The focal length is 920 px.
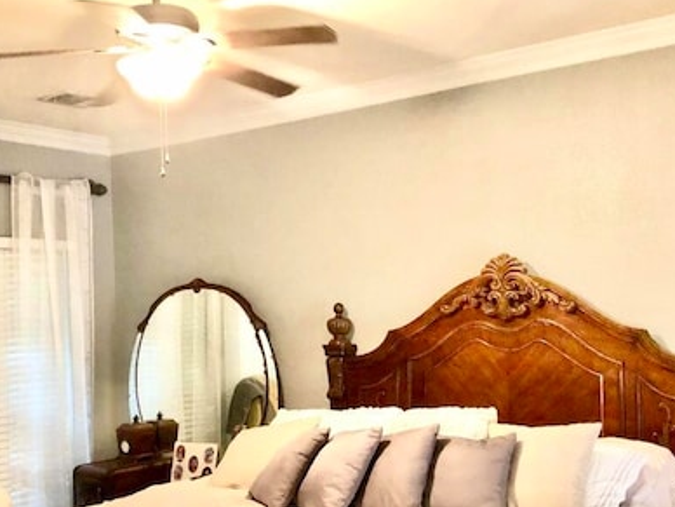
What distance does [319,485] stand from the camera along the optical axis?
338 centimetres

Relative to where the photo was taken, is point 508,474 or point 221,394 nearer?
point 508,474

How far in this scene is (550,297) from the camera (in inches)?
151

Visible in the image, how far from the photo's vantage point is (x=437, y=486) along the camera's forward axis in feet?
10.7

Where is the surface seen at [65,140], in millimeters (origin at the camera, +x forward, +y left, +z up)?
(5348, 1583, 656)

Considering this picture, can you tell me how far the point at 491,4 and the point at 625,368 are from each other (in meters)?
1.50

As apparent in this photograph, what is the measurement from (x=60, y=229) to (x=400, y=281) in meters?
2.09

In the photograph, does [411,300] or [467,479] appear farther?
[411,300]

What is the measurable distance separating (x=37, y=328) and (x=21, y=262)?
374mm

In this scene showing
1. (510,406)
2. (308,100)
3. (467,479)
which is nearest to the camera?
(467,479)

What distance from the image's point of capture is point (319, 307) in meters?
4.66

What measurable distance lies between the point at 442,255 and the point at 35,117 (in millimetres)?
2334

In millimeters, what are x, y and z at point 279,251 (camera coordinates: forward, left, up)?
(4829, 307, 8)

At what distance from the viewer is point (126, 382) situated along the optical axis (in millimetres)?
5506

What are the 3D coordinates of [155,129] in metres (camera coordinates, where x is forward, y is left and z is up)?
(5.29, 1.04, 0.71)

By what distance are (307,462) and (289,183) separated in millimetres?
1720

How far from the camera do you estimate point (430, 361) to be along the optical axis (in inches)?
163

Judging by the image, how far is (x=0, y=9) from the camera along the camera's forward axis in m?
3.21

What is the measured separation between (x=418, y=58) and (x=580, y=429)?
171 cm

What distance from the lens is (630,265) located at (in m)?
3.69

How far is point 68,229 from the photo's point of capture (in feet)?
17.3

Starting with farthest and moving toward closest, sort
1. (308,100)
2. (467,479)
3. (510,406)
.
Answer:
(308,100), (510,406), (467,479)

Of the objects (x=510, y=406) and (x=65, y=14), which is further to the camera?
(x=510, y=406)
